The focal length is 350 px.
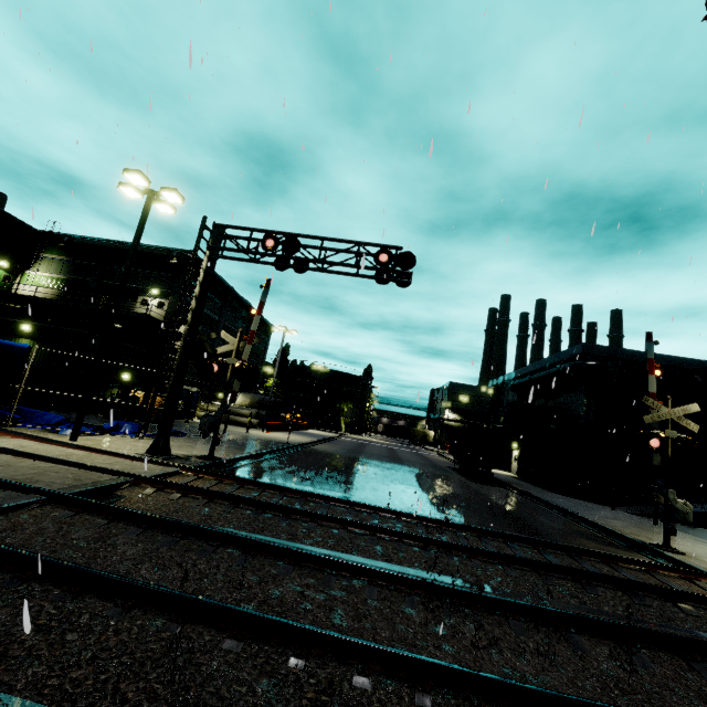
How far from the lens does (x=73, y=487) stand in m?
7.27

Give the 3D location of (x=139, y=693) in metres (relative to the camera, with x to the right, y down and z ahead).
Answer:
(-1.82, 2.89, 3.01)

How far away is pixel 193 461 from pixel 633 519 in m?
21.2

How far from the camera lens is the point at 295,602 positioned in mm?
4762

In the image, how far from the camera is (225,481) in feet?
34.9

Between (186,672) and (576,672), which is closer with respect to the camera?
(186,672)

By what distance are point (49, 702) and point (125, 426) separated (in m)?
16.6

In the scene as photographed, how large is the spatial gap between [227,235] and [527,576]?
47.6 ft

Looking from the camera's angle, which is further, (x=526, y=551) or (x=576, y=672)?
(x=526, y=551)

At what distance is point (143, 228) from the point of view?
13836mm

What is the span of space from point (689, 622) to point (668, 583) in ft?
7.72

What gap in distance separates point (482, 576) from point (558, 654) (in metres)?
2.50

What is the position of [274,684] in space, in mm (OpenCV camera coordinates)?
(-738, 3089, 3301)

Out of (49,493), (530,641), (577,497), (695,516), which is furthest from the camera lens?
(577,497)

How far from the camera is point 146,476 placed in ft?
28.8

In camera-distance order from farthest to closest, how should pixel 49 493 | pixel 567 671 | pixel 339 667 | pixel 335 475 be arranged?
pixel 335 475 > pixel 49 493 > pixel 567 671 > pixel 339 667

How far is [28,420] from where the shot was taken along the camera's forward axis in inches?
583

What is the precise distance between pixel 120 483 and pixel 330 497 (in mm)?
5368

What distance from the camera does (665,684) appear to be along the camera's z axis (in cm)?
444

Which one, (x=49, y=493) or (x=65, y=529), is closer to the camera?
(x=65, y=529)

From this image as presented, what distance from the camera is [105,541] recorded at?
546 cm

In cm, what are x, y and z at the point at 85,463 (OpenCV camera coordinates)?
(-723, 297, 954)

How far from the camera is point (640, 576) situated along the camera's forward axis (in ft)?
29.2
